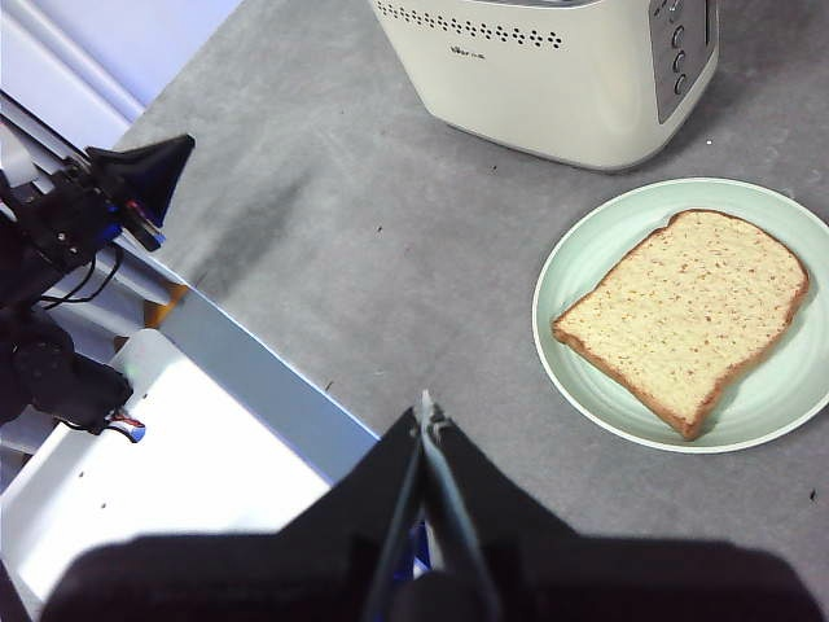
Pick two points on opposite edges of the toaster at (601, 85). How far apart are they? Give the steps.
Physical span ≈ 23.7 cm
Edge pixels: (413, 85), (706, 85)
Span in the image = 706 − 413 = 293 px
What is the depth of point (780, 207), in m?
0.391
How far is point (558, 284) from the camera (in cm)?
43.9
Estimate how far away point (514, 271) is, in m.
0.472
